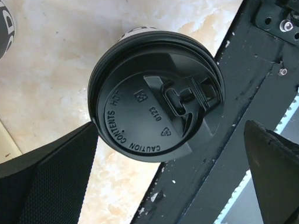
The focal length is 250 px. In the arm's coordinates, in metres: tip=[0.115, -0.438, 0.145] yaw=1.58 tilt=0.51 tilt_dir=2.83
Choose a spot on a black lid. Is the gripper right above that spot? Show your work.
Black lid: pixel (155, 103)
Where the gripper would land: (167, 118)
Error right in the image ~ -0.007 m
Error up in the image ~ 0.011 m
Image right, in the arm's axes = (cos(yaw), sin(yaw)) = (cos(1.58), sin(1.58)) = (-0.009, 1.000)
Image up, in the arm's axes = (-sin(yaw), cos(yaw)) = (-1.000, -0.009)
Move = error right * image right + error up * image up = -0.007 * (-0.009, 1.000) + 0.011 * (-1.000, -0.009) = (-0.011, -0.007) m
New position = tip + move = (0.115, -0.438) + (-0.011, -0.007) = (0.104, -0.445) m
Length of the move = sqrt((-0.011)**2 + (-0.007)**2) = 0.013 m
Lined up (within 0.02 m)? 0.013 < 0.02, so yes
